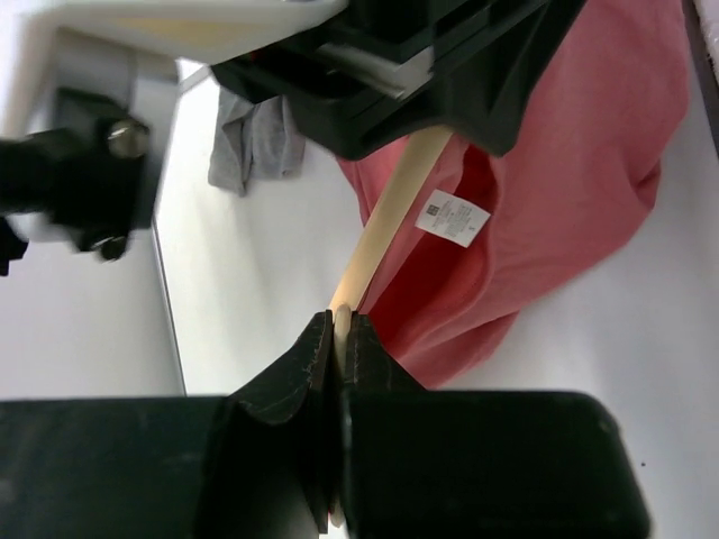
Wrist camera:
Question: how far away is the t-shirt at pixel [562, 168] from the camera in this shot
(Unit: centimeters) Tell me briefly.
Answer: Roughly 30.3 cm.

Question: how far away is pixel [624, 344] from the camera in this shot
(Unit: centimeters) Tell me briefly.
Answer: Roughly 35.8 cm.

Question: how far away is pixel [331, 110] from the camera in this shot
(Unit: centimeters) Tell me briefly.
Answer: Roughly 9.1 cm.

Question: how far away is pixel [14, 319] from the camera in this shot
(Unit: centimeters) Tell me briefly.
Answer: Roughly 58.2 cm.

Question: how far away is pixel [152, 268] from the camera in this shot
(Unit: centimeters) Tell me briefly.
Answer: Roughly 74.5 cm.

Question: how far away is pixel [169, 359] from the camera in this shot
(Unit: centimeters) Tell me briefly.
Answer: Roughly 73.7 cm.

